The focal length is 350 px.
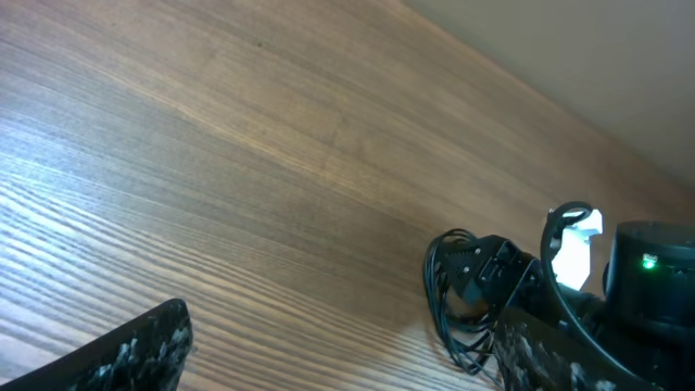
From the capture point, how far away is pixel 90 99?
0.327 meters

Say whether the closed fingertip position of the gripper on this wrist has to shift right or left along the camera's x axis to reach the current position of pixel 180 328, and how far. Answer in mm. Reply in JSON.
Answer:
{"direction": "left", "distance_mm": 43}

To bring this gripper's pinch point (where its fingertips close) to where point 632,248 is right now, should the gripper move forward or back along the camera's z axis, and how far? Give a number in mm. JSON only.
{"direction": "forward", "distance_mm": 130}

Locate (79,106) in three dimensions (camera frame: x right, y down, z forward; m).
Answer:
(-0.247, -0.082, 0.321)

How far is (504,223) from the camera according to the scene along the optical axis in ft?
1.628

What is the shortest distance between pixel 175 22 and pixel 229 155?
17.4cm

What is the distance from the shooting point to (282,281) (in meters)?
0.339

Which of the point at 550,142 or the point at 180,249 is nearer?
the point at 180,249

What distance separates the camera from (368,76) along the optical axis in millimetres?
491

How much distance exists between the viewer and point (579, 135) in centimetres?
67.0

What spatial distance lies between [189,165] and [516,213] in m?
0.439

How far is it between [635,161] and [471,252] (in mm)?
635

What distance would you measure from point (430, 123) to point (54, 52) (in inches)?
17.12

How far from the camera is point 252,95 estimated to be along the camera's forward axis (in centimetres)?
40.2

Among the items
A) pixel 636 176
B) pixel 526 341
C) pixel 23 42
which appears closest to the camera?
pixel 526 341

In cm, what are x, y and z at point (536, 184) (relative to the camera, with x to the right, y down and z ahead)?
(30.0, -1.9, 56.0)

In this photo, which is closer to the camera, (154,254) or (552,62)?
(154,254)

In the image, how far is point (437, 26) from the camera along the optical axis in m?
0.606

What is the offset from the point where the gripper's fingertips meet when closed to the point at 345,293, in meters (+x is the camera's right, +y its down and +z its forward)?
(-0.002, 0.066, 0.265)

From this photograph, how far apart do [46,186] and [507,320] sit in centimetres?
35.3

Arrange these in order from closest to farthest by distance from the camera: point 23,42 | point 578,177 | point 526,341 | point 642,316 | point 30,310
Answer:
point 526,341, point 642,316, point 30,310, point 23,42, point 578,177

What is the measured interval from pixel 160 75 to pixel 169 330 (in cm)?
35.5

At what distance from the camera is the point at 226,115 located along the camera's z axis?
37.9 centimetres

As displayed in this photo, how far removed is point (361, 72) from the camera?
0.487m

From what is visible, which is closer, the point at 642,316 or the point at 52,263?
the point at 642,316

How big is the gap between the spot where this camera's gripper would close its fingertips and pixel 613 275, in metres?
0.233

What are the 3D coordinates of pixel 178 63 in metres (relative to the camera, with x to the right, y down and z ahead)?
(-0.184, -0.143, 0.378)
